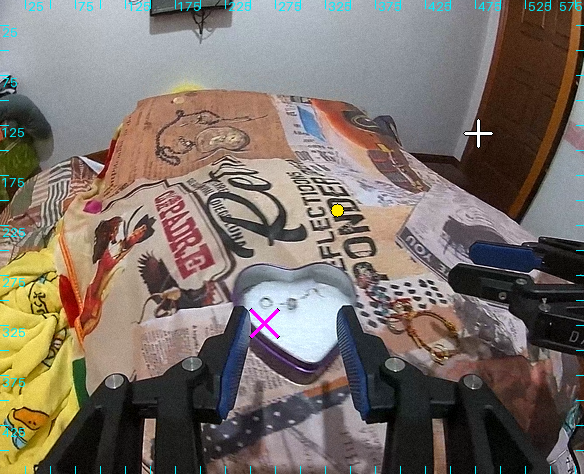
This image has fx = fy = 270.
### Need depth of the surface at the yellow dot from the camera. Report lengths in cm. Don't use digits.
Thirty-three centimetres

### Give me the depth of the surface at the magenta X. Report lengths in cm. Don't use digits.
Twenty centimetres

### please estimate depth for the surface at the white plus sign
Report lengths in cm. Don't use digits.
One hundred sixty-seven centimetres

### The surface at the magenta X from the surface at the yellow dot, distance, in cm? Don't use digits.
Nineteen centimetres

